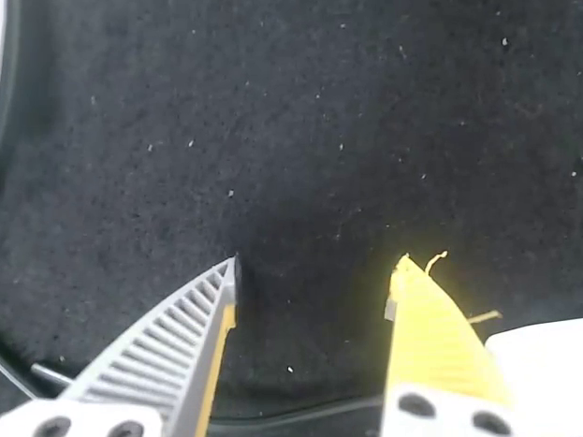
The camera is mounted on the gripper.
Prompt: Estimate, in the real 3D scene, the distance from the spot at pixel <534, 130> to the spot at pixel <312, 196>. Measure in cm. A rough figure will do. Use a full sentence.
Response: The straight-line distance between the spot at pixel <534, 130> and the spot at pixel <312, 196> is 7 cm.

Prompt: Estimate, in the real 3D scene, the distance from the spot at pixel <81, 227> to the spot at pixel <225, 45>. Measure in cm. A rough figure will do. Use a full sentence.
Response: The straight-line distance between the spot at pixel <81, 227> and the spot at pixel <225, 45> is 6 cm.

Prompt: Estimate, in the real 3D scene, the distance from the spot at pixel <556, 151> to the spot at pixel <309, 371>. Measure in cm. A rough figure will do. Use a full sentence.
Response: The straight-line distance between the spot at pixel <556, 151> and the spot at pixel <309, 371> is 10 cm.

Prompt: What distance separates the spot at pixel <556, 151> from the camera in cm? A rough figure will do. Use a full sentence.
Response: The scene depth at the spot at pixel <556, 151> is 13 cm.

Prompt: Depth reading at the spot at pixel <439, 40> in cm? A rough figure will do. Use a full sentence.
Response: The spot at pixel <439, 40> sits 12 cm from the camera.

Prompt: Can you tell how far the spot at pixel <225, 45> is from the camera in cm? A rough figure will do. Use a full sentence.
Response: From where the picture was taken, the spot at pixel <225, 45> is about 11 cm away.

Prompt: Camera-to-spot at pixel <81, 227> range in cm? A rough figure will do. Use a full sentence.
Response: The spot at pixel <81, 227> appears at a camera distance of 12 cm.

